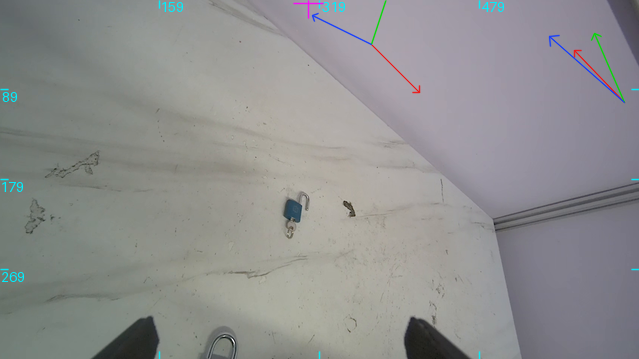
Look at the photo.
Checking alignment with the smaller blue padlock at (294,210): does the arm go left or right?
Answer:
From the hand's current position, the smaller blue padlock at (294,210) is to the right.
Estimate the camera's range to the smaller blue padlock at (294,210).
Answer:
The smaller blue padlock at (294,210) has a depth from the camera of 360mm.
